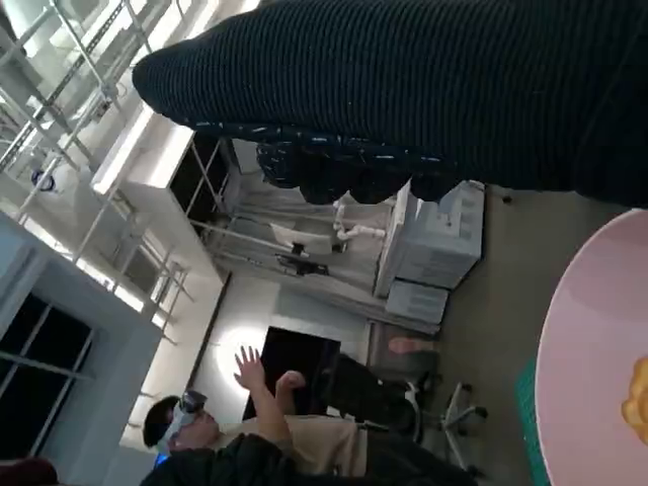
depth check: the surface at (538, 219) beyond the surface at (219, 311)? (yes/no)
no
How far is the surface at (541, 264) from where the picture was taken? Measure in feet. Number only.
7.2
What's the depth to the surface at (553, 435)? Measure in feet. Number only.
0.9
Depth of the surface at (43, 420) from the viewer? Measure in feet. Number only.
10.0
